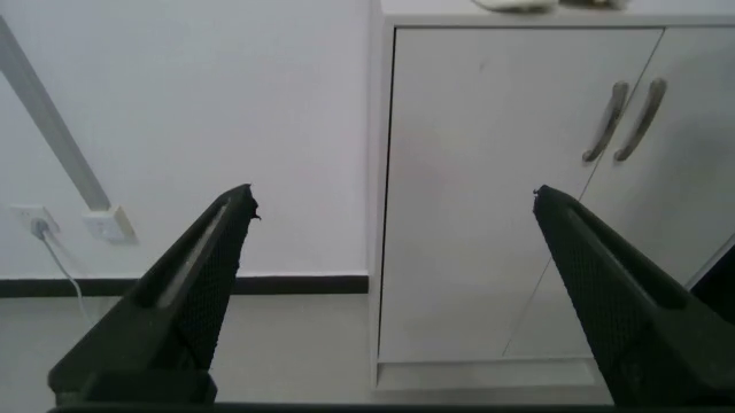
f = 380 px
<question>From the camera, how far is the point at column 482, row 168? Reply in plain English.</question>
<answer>The depth is 18.4 in.</answer>
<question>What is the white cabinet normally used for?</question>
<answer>It is normally used for storing items.</answer>
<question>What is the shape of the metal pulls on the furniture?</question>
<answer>Curved and elongated, like a bow.</answer>
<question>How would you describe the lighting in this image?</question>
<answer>Rather dim, with muted tones.</answer>
